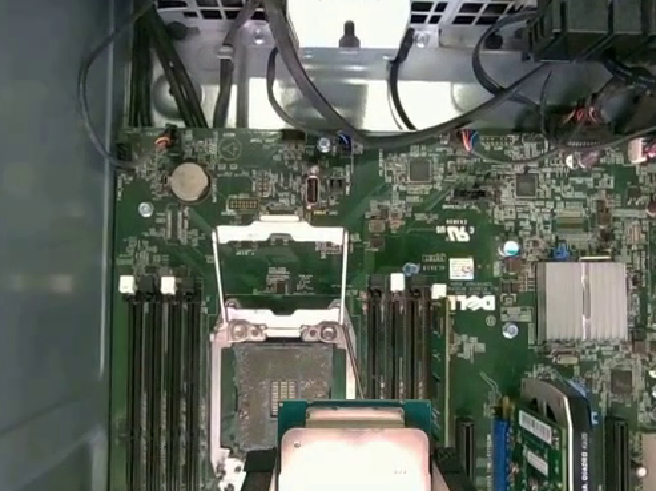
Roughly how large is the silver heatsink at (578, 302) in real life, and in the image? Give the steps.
Physical size ≈ 4.7 cm
Opposite edges: (538, 302), (627, 302)
Size in pixels = 627 - 538 = 89 px
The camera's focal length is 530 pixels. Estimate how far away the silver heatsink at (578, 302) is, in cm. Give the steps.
Distance from the camera = focal length * physical size / size in pixels = 530 * 4.7 / 89 = 28.0 cm
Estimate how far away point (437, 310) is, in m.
0.273
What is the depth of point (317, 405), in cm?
15.5
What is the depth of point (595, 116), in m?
0.283
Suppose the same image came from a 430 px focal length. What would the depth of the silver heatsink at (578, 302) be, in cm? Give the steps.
Distance from the camera = focal length * physical size / size in pixels = 430 * 4.7 / 89 = 22.7 cm
